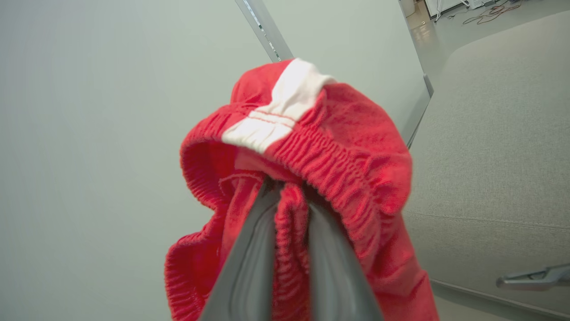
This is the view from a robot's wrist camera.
**Question:** How far is the spot at (91, 155) from where the picture was taken?
Options: 50.6 centimetres | 35.8 centimetres | 25.3 centimetres
**Answer:** 35.8 centimetres

**Question:** Work out which of the spot at (109, 117) and the spot at (527, 135) is closer to the camera.
Options: the spot at (109, 117) | the spot at (527, 135)
**Answer:** the spot at (109, 117)

**Question:** What is the Euclidean distance between the spot at (469, 21) and the spot at (91, 155)?
Options: 1695.5 centimetres | 176.5 centimetres | 375.2 centimetres | 797.6 centimetres
**Answer:** 375.2 centimetres

**Question:** Range to the spot at (469, 21)?
Options: 471.5 centimetres | 137.1 centimetres | 874.3 centimetres | 254.2 centimetres
**Answer:** 254.2 centimetres

**Question:** Measured from the camera, is the spot at (238, 26) farther than the spot at (478, 62)?
Options: No | Yes
**Answer:** No

**Question:** camera to the spot at (245, 60) distance pls
Options: 117.0 centimetres | 56.5 centimetres
**Answer:** 56.5 centimetres

